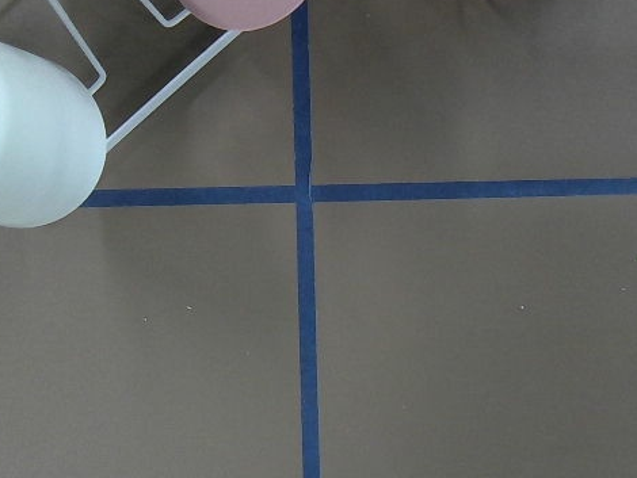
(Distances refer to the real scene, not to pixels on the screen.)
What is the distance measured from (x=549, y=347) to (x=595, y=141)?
12.5 centimetres

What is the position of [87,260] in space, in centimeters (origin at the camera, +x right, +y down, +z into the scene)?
(-13.3, 1.3, 36.1)

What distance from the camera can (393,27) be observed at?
1.214 feet

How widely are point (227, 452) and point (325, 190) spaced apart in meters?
0.165

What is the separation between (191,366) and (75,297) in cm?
7.8

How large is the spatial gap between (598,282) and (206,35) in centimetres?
27.1

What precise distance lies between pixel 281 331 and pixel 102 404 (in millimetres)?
112

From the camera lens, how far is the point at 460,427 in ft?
1.226

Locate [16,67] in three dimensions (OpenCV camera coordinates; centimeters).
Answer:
(-10.5, -6.0, 21.8)

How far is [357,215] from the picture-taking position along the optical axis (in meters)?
0.370

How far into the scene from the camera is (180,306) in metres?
0.364

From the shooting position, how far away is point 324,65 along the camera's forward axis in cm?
36.8

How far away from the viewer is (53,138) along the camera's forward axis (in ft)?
0.762

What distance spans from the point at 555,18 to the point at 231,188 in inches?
8.43

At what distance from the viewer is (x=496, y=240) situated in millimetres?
374

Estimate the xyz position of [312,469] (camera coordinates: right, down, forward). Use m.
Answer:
(-0.004, 0.136, 0.369)

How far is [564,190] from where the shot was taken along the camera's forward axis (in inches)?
14.80

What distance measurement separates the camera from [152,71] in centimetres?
36.2
